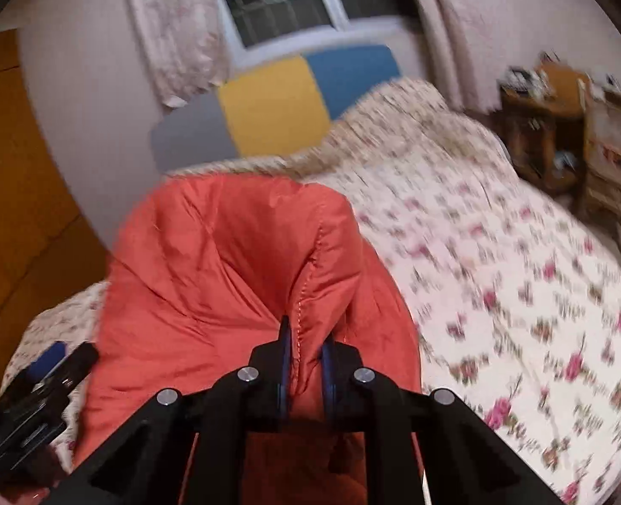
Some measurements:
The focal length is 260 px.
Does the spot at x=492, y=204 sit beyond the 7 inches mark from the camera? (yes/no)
Yes
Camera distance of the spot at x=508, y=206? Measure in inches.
12.2 inches
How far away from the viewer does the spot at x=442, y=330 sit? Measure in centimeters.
21.5 centimeters
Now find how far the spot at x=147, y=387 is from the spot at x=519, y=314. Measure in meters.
0.310 meters
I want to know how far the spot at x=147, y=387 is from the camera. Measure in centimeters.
11.3 centimeters
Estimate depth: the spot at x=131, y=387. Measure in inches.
4.4 inches
